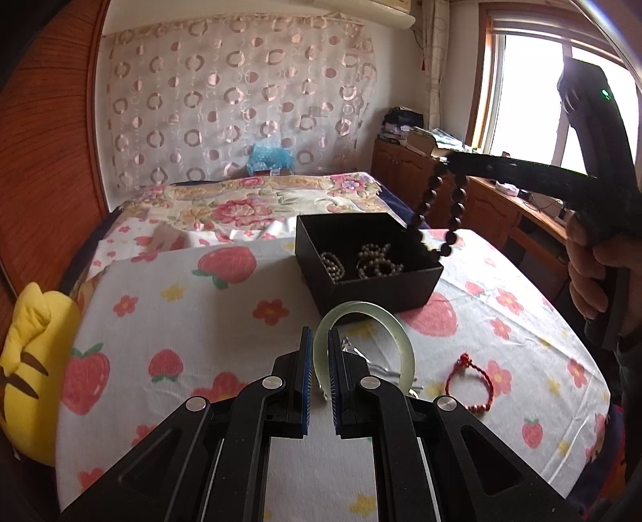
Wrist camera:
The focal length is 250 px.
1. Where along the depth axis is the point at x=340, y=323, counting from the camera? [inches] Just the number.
9.3
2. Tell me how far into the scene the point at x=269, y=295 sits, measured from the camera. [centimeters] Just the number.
26.0
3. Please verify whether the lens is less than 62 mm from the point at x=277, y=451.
no
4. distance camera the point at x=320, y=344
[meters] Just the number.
0.127
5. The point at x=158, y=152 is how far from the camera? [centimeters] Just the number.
147.6
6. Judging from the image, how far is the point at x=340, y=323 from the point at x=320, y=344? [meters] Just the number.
0.111
